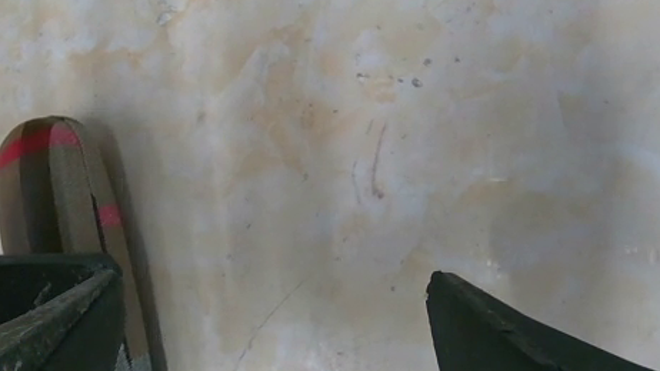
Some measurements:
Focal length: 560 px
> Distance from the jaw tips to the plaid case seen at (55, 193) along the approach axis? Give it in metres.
Roughly 0.077 m
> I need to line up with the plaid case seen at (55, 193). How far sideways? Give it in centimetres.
9.8 cm to the left
